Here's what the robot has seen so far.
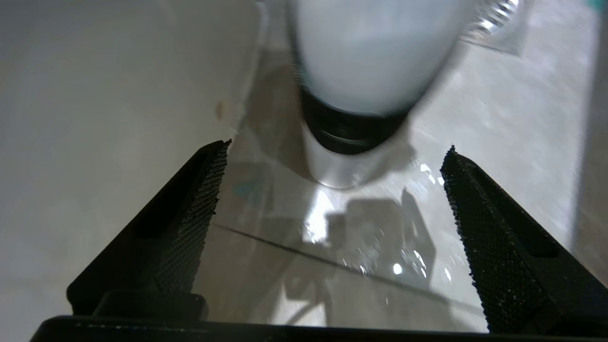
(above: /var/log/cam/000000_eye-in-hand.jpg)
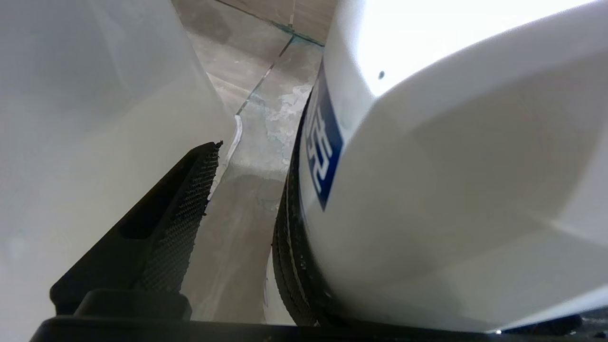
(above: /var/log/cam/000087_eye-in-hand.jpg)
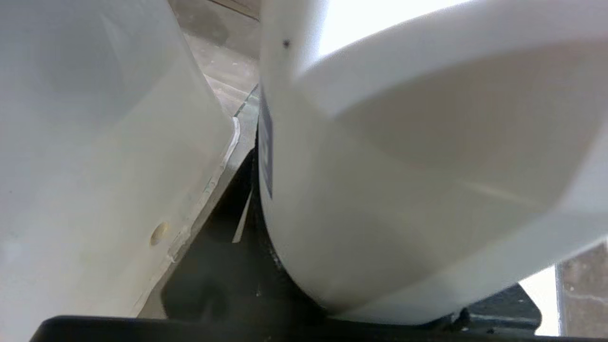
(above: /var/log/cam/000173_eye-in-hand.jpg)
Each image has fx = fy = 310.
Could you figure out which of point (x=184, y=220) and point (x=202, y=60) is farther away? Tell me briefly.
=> point (x=202, y=60)
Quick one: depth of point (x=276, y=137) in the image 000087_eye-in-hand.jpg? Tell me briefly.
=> About 349 mm.
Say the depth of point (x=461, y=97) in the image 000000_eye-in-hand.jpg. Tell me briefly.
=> About 305 mm from the camera.
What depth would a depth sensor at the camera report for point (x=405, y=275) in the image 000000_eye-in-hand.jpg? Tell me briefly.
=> About 259 mm from the camera.
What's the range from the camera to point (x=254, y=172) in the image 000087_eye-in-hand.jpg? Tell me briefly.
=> 318 mm, roughly.
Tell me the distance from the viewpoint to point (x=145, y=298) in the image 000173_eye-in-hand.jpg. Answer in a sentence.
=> It's about 227 mm away.
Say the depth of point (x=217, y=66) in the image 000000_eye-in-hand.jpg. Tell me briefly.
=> 321 mm.
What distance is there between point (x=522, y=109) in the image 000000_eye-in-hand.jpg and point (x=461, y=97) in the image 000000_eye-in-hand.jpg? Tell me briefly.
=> Straight line: 60 mm.
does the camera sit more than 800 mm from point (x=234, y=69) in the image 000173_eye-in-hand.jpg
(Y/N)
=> N.
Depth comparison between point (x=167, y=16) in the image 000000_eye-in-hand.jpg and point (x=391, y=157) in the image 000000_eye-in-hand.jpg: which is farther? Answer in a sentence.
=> Point (x=167, y=16) in the image 000000_eye-in-hand.jpg sits farther back.
